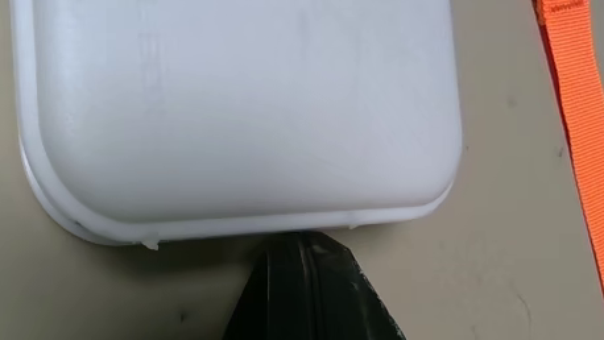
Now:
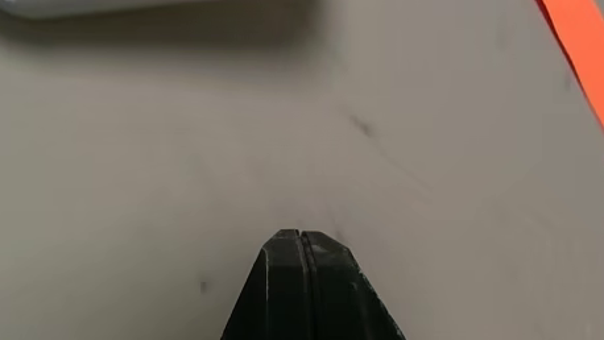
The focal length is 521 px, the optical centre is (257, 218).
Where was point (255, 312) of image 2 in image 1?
on the gripper
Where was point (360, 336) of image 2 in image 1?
on the gripper
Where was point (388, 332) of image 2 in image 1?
on the gripper
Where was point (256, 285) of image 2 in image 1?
on the gripper
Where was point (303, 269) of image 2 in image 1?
on the gripper
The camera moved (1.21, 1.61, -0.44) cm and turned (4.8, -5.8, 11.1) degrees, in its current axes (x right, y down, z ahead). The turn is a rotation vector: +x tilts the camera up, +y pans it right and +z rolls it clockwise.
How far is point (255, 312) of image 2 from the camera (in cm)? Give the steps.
Same point in image 1: it moves with the camera, so can't triangulate
Estimated depth ~ 9.1 cm
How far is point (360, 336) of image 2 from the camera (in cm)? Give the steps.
Same point in image 1: it moves with the camera, so can't triangulate
Estimated depth ~ 8.5 cm
